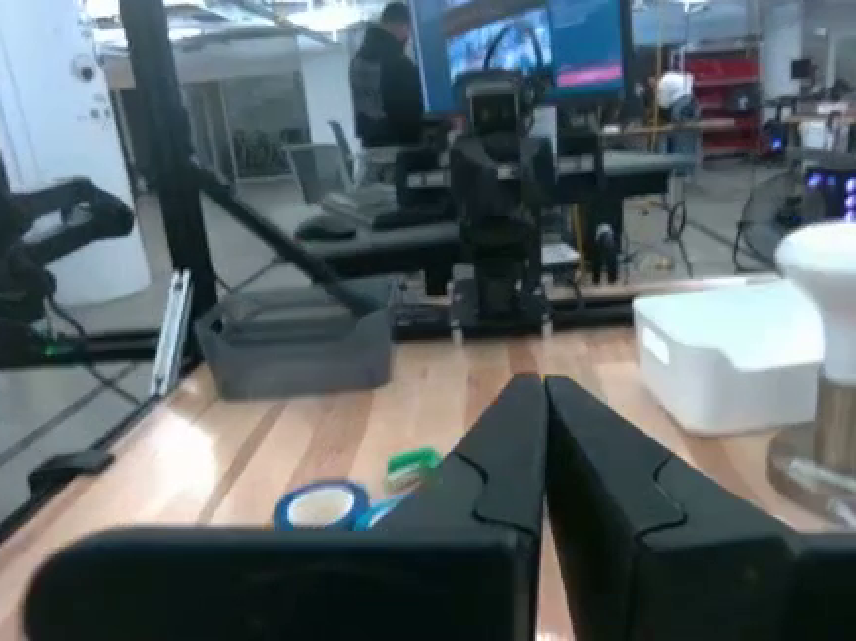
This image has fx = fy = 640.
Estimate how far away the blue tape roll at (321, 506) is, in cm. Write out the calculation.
Real span ≈ 6.0 cm
Edges: (275, 506), (366, 503)
Apparent span = √((366 − 275)² + (506 − 503)²) = 91 px
Distance = focal length × real span / apparent span = 640 × 6.0 / 91 = 42.2 cm
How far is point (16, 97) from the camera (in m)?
3.223
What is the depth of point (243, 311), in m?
0.730
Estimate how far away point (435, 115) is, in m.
1.438
